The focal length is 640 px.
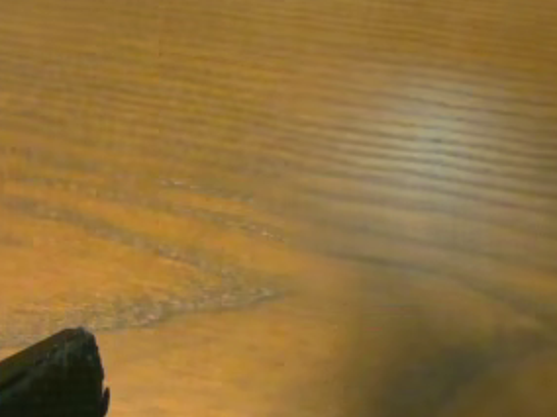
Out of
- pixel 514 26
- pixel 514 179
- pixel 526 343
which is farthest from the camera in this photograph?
pixel 514 26

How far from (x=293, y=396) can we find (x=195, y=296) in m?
0.043

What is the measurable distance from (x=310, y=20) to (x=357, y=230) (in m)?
0.091

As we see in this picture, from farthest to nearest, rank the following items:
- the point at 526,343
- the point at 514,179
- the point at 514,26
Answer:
the point at 514,26 → the point at 514,179 → the point at 526,343

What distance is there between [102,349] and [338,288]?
0.231ft

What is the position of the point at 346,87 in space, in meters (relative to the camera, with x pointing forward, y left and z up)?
(0.231, -0.025, 0.045)

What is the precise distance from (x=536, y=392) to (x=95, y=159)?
6.37 inches

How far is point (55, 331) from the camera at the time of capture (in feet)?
0.681

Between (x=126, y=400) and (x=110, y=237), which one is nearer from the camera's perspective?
(x=126, y=400)

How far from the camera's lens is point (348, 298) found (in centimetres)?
19.8

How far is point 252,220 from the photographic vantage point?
21.4cm

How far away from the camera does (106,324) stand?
0.206 meters

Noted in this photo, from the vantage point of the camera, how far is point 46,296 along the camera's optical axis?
21.3 centimetres

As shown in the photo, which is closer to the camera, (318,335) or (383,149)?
(318,335)

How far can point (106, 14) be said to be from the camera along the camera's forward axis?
0.261 meters

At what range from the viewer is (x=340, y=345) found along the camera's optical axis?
19.2 centimetres

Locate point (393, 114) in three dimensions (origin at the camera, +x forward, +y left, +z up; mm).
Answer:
(223, -41, 34)

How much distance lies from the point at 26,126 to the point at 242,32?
83 mm

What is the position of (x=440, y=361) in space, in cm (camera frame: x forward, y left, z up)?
(18.5, -4.7, -4.5)

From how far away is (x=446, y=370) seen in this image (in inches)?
7.23

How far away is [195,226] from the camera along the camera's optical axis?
0.708 feet

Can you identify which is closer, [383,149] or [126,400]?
[126,400]

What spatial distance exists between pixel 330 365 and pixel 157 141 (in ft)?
0.323
